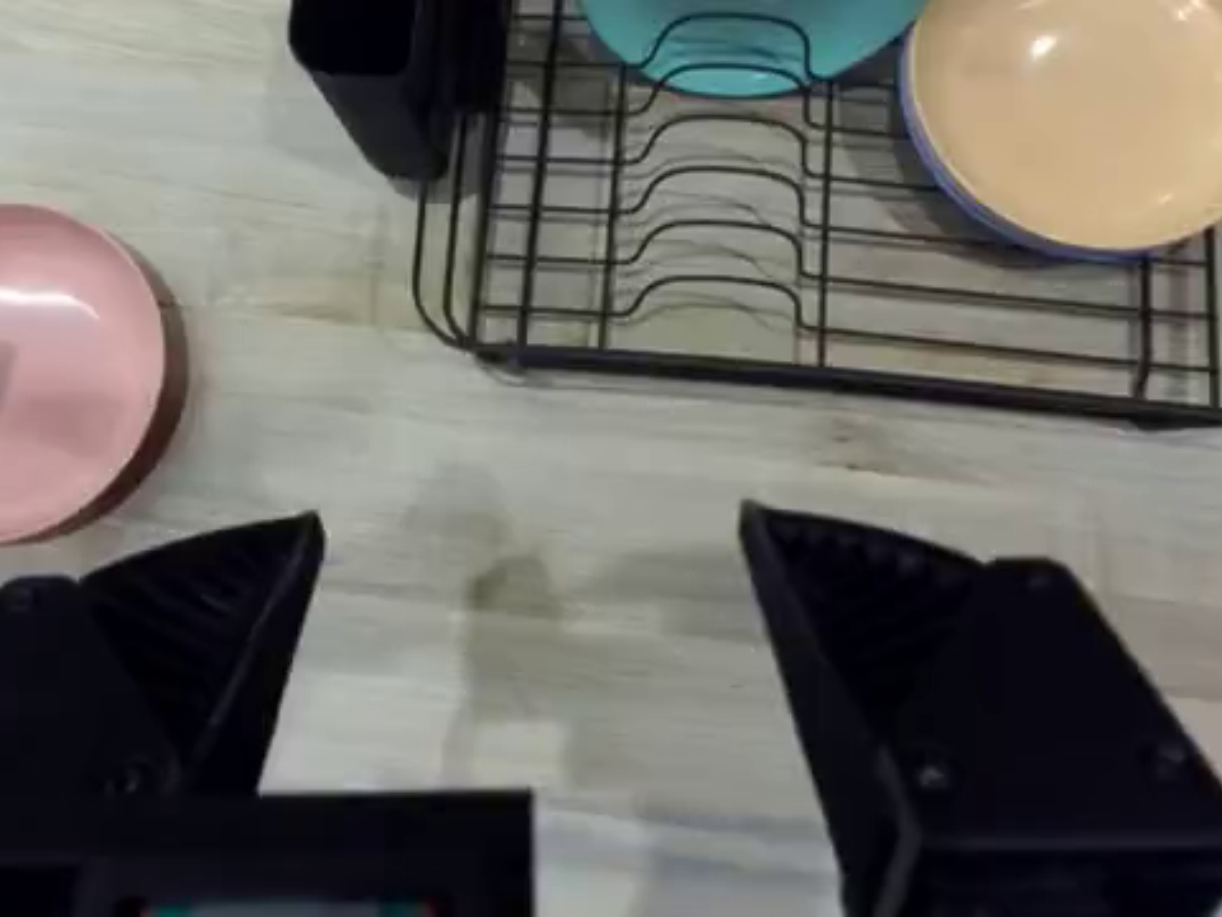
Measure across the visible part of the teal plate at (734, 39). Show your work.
Real span ≈ 13.8 cm
Edges: (607, 48), (884, 48)
Apparent span = 884 − 607 = 277 px
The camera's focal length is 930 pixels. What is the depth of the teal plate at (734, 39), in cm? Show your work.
Depth = focal length × real span / apparent span = 930 × 13.8 / 277 = 46.3 cm
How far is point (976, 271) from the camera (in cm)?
48.5
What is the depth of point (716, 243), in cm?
49.1
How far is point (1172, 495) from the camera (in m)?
0.461
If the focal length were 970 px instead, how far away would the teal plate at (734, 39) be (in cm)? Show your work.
Depth = focal length × real span / apparent span = 970 × 13.8 / 277 = 48.3 cm
